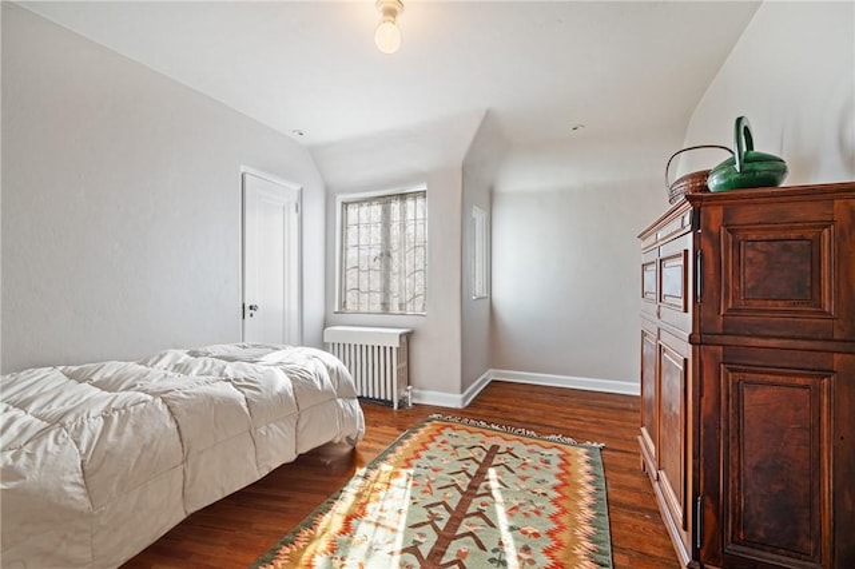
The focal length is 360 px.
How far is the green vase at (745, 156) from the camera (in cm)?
131.9
